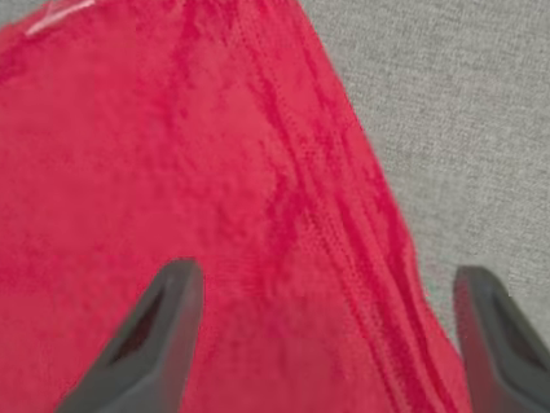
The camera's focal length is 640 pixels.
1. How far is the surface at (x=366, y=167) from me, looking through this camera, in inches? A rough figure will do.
Close to 8 in.
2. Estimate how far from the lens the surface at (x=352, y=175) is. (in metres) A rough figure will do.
Looks like 0.21 m.
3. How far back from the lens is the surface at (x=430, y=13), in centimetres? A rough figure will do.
Around 22 cm.
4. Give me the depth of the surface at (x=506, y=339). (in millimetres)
84 mm, roughly.
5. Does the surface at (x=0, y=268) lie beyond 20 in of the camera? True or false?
false
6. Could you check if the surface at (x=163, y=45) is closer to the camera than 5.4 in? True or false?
false
